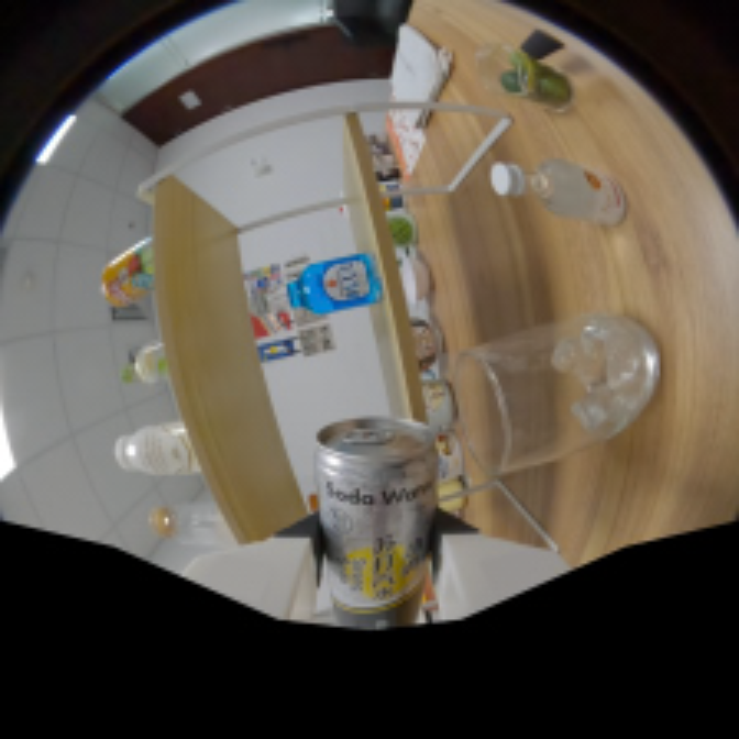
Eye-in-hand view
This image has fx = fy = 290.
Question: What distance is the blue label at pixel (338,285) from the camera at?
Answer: The camera is 0.190 m from the blue label at pixel (338,285).

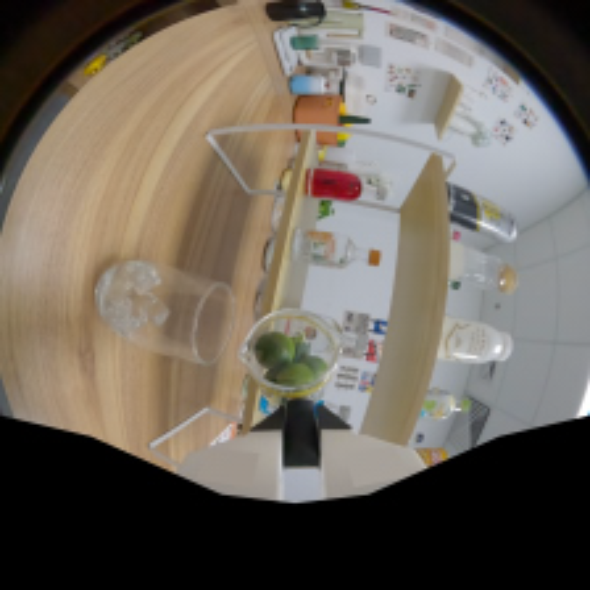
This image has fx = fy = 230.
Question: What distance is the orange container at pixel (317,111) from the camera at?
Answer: The camera is 0.547 m from the orange container at pixel (317,111).

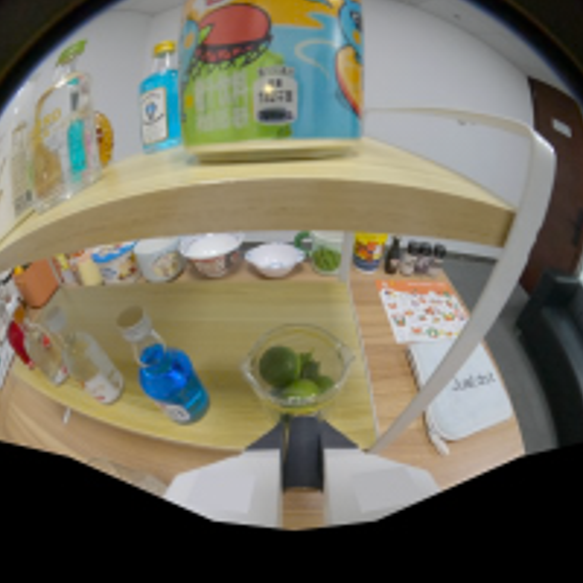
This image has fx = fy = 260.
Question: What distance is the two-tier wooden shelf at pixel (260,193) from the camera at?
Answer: The camera is 0.045 m from the two-tier wooden shelf at pixel (260,193).

